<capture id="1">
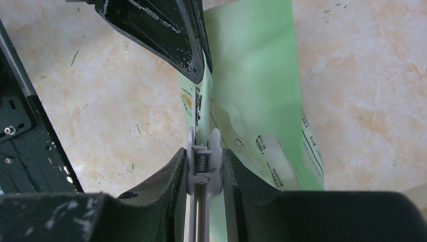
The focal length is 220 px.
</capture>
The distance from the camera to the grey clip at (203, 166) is 14.3 centimeters.
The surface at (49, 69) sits 33.7 centimeters from the camera.
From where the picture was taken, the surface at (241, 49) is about 17.5 centimeters away.
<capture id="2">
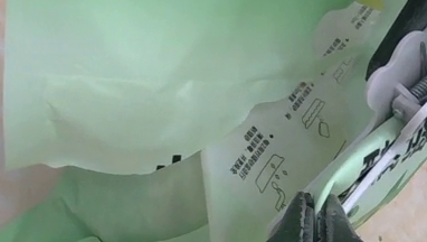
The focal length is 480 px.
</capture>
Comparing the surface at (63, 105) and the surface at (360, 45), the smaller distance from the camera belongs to the surface at (63, 105).
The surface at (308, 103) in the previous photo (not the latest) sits 31.8 centimeters from the camera.
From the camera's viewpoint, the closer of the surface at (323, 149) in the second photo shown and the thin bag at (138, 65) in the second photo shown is the thin bag at (138, 65) in the second photo shown.
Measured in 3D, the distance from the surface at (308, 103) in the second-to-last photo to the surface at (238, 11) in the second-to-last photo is 20.0 centimeters.
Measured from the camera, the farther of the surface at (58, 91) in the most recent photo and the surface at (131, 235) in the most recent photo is the surface at (131, 235) in the most recent photo.
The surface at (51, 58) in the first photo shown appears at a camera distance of 33.6 centimeters.
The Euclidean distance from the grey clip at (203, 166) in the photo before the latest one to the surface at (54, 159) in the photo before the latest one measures 32.4 centimeters.
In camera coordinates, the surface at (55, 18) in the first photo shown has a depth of 33.0 centimeters.
